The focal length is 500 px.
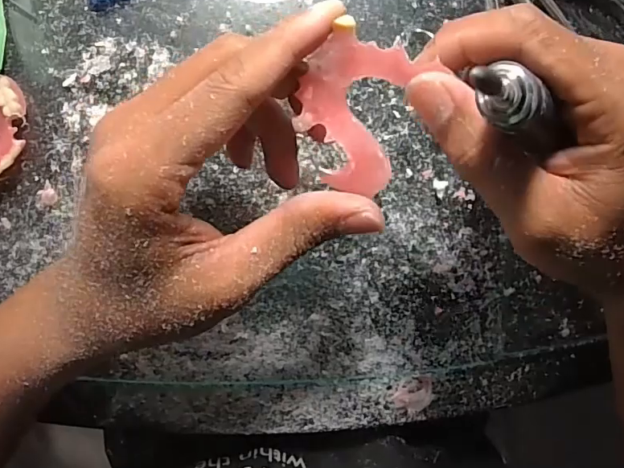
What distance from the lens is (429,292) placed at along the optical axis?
26.0 cm

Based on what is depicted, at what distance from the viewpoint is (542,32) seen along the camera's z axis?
119 mm

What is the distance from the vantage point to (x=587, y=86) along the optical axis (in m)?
0.119

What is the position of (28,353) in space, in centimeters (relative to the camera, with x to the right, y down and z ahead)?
(-11.1, 5.0, 17.0)

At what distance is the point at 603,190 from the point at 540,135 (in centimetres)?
2.6

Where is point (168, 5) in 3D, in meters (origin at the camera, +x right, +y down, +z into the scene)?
(-0.071, -0.118, 0.227)

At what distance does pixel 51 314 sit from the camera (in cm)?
16.6

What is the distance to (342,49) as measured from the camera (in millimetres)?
145

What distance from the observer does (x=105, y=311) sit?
0.152m

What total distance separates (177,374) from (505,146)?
200 millimetres

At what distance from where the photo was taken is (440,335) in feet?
0.865

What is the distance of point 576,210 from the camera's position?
0.137 meters

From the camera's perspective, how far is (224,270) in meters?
0.155

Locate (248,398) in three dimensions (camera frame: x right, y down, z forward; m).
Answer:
(-0.032, 0.091, 0.260)
